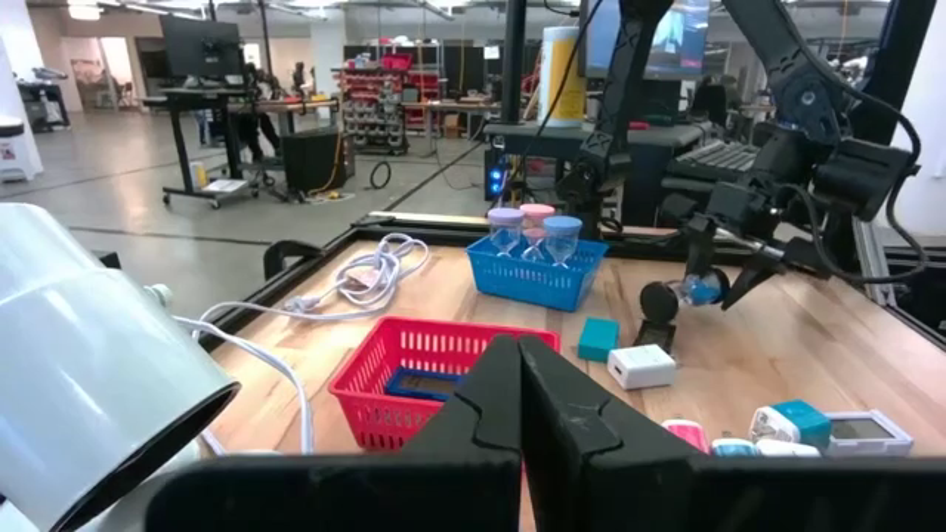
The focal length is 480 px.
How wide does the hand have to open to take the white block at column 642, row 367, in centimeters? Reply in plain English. 3.7 cm
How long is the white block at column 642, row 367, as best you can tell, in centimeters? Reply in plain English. Estimated 5.6 cm.
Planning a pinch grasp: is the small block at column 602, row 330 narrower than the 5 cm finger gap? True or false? true
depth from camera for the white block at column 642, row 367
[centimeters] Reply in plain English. 41.0 cm from the camera.
